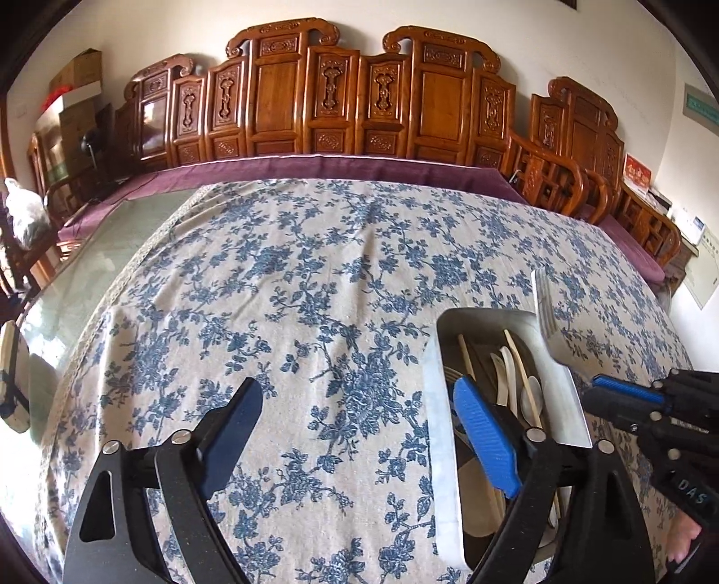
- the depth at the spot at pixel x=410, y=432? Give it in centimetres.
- approximately 20.2 centimetres
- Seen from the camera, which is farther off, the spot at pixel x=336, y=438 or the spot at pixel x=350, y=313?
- the spot at pixel x=350, y=313
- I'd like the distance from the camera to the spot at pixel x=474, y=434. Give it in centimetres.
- approximately 9.0 centimetres
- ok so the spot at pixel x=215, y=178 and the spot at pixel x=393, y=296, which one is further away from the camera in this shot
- the spot at pixel x=215, y=178
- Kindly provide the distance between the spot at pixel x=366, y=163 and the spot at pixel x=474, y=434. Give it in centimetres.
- approximately 102.4 centimetres
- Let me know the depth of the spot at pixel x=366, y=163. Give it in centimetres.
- approximately 93.4 centimetres
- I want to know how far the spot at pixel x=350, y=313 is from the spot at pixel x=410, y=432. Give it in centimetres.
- approximately 13.4 centimetres
